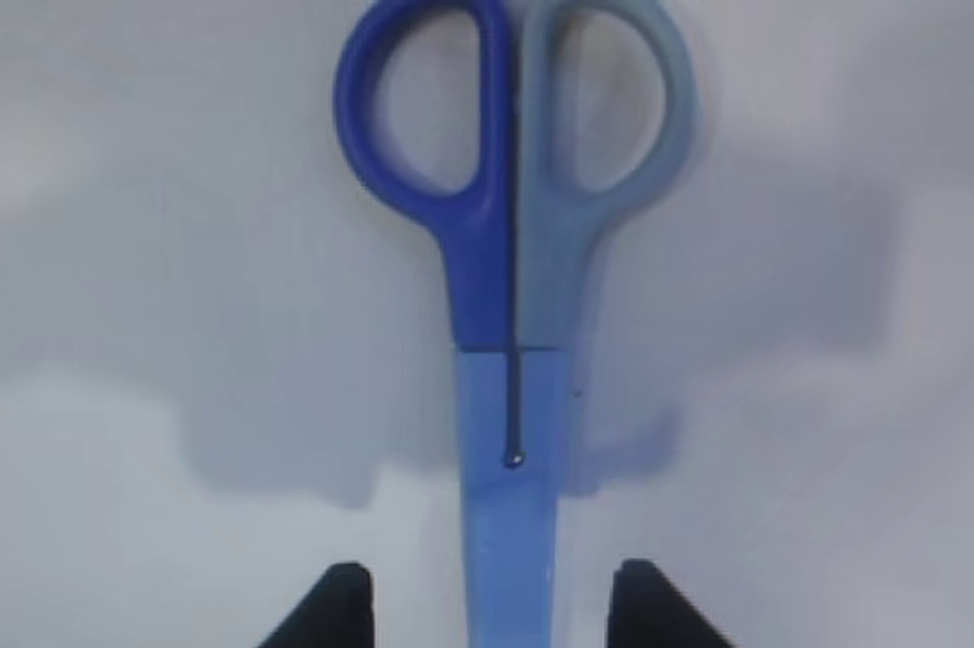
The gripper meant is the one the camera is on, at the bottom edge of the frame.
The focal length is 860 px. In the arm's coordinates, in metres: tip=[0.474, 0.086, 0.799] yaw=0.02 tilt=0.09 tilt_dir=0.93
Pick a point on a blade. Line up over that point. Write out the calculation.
Blade: at (508, 502)
Going straight down, the gripper lands at: (481, 531)
Error right in the image: about 0.004 m
Error up in the image: about 0.005 m
Image right, in the arm's axes = (cos(yaw), sin(yaw)) = (cos(0.02), sin(0.02)) = (1.000, 0.020)
Image up, in the arm's axes = (-sin(yaw), cos(yaw)) = (-0.020, 1.000)
Move = error right * image right + error up * image up = 0.004 * (1.000, 0.020) + 0.005 * (-0.020, 1.000) = (0.004, 0.005) m
New position = tip + move = (0.474, 0.086) + (0.004, 0.005) = (0.478, 0.091) m
Length of the move = sqrt(0.004^2 + 0.005^2) = 0.006 m
Lined up before the move (within 0.02 m)? 0.006 < 0.02, so yes
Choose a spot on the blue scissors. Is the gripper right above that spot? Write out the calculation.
Blue scissors: at (520, 229)
Going straight down, the gripper lands at: (481, 531)
Error right in the image: about 0.005 m
Error up in the image: about 0.050 m
Image right, in the arm's axes = (cos(yaw), sin(yaw)) = (cos(0.02), sin(0.02)) = (1.000, 0.020)
Image up, in the arm's axes = (-sin(yaw), cos(yaw)) = (-0.020, 1.000)
Move = error right * image right + error up * image up = 0.005 * (1.000, 0.020) + 0.050 * (-0.020, 1.000) = (0.004, 0.050) m
New position = tip + move = (0.474, 0.086) + (0.004, 0.050) = (0.478, 0.136) m
Length of the move = sqrt(0.004^2 + 0.050^2) = 0.050 m
Lined up (within 0.02 m)? 0.050 >= 0.02, so no
